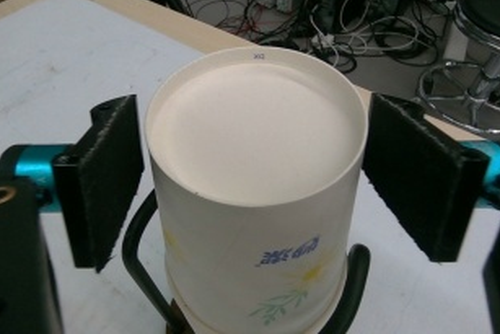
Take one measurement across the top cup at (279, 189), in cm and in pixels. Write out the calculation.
True span ≈ 5.2 cm
Endpoints: (155, 189), (355, 189)
Span in pixels = 355 - 155 = 200 px
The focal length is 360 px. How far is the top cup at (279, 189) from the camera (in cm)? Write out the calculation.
Depth = focal length · true span / span in pixels = 360 · 5.2 / 200 = 9.4 cm
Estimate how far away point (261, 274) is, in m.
0.092
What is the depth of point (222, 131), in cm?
9.6
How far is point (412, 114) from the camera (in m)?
0.090
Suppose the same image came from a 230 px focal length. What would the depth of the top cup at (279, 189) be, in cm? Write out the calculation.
Depth = focal length · true span / span in pixels = 230 · 5.2 / 200 = 6.0 cm
